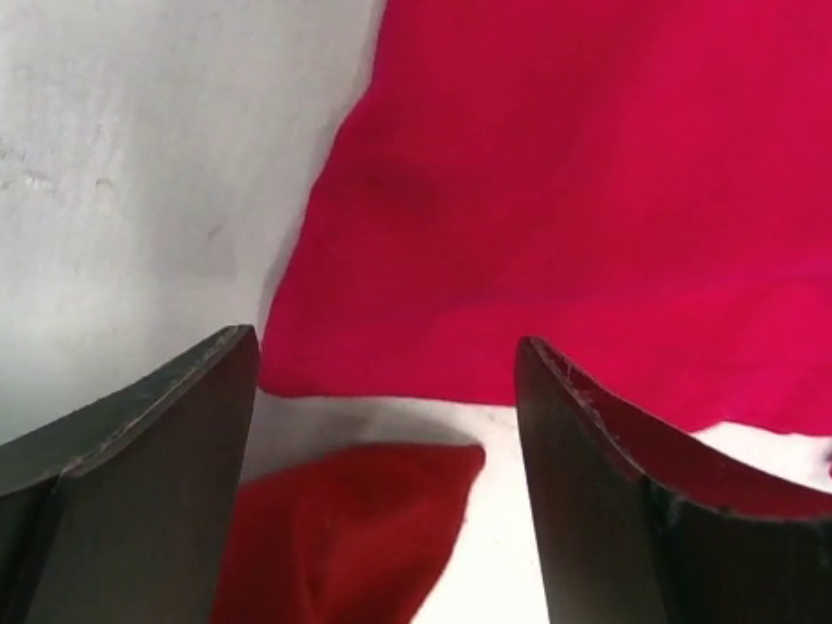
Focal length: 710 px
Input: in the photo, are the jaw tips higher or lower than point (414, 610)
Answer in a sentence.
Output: In the photo, the jaw tips appear higher than point (414, 610).
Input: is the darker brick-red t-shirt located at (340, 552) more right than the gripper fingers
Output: no
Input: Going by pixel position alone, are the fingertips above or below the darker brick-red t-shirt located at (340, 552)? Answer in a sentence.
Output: In the picture, the fingertips are above the darker brick-red t-shirt located at (340, 552).
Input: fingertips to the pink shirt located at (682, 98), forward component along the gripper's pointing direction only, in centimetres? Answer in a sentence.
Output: Moving straight along its axis, the tool tip reaches the level of the pink shirt located at (682, 98) after 4.3 centimetres.
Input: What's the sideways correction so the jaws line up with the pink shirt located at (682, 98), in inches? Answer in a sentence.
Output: For the fingers to line up with the pink shirt located at (682, 98), the hand should shift 2.5 inches to the right.
